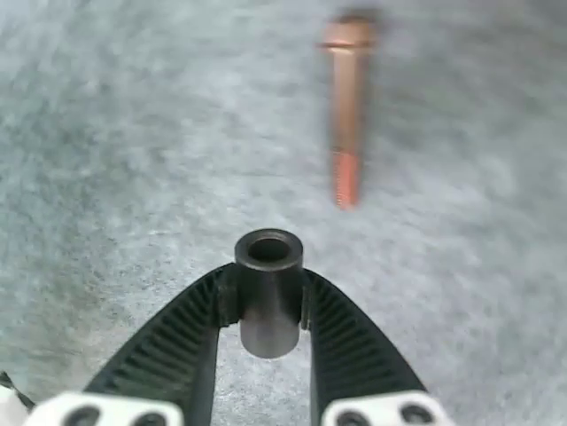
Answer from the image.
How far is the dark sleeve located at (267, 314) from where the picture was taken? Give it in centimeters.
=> About 11.9 cm
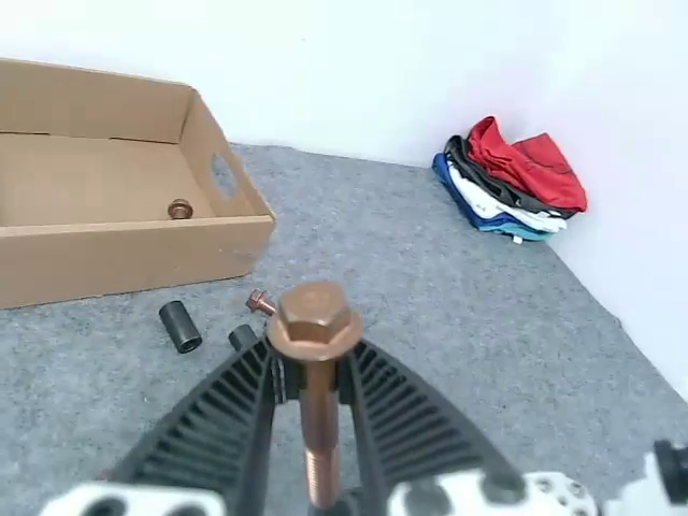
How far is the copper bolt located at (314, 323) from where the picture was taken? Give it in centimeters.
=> About 9.9 cm
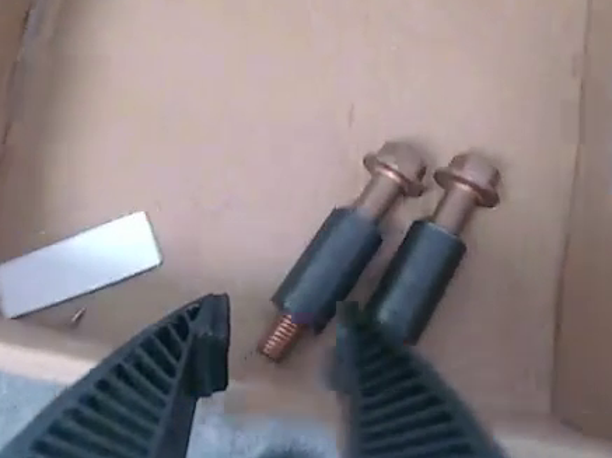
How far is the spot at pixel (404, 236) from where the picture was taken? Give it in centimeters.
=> About 20.2 cm
